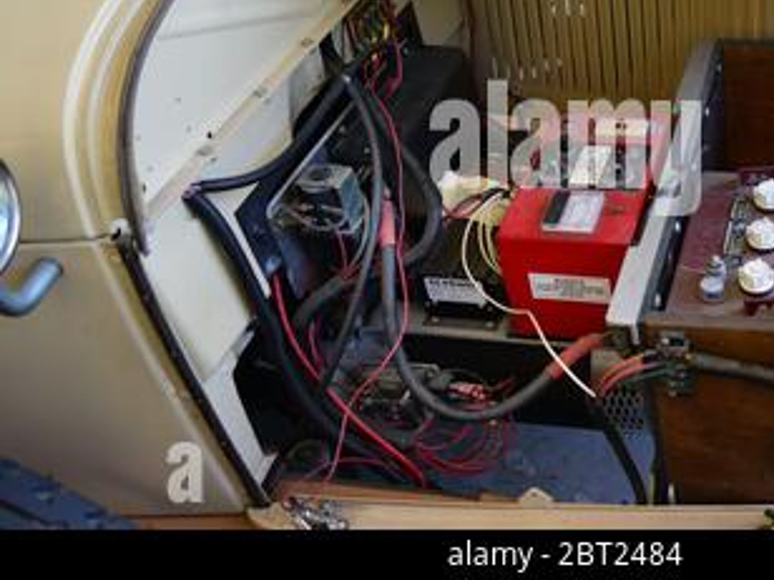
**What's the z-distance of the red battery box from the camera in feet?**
6.1

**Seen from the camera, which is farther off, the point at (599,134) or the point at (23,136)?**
point at (599,134)

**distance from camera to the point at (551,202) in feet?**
6.3

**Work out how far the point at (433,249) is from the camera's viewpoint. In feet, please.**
6.6

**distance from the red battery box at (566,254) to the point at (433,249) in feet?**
0.7

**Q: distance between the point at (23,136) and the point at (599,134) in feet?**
2.4

